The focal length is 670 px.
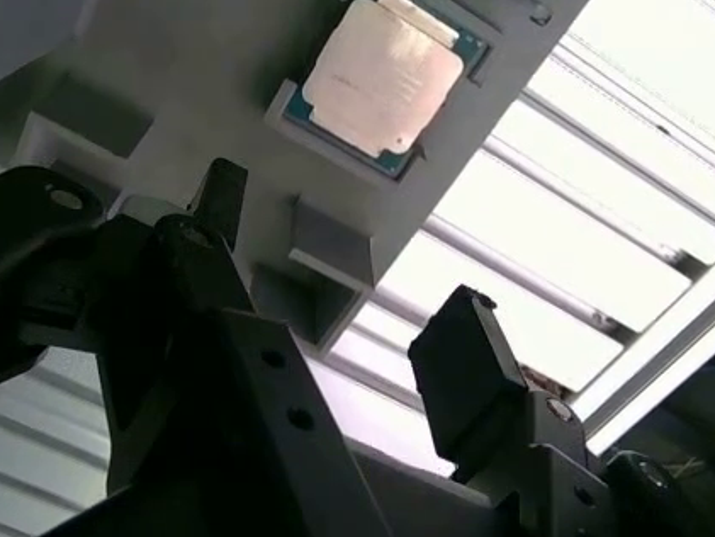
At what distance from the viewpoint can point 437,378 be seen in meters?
0.142

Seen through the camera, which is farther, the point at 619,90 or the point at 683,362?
the point at 683,362

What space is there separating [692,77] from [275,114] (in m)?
0.150

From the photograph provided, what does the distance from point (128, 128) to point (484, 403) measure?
0.534ft

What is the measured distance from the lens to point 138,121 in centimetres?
23.8

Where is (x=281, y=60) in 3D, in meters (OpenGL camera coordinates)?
(-0.027, 0.072, -0.234)

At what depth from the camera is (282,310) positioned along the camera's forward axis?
25.7 centimetres

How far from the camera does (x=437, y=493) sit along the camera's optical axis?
89 mm

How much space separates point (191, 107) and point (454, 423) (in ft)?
0.529

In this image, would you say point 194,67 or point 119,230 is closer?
point 119,230

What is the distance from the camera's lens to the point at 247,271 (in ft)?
0.898

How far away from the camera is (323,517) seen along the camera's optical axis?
2.56 inches

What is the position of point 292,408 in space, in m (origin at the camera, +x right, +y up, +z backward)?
(-0.008, -0.017, -0.079)

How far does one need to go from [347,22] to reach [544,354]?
17.4cm

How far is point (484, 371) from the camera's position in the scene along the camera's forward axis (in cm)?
13.0

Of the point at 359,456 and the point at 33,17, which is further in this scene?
the point at 33,17

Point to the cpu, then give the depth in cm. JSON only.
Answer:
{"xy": [382, 73], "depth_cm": 22.3}

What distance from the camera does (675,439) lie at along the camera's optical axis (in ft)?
4.673
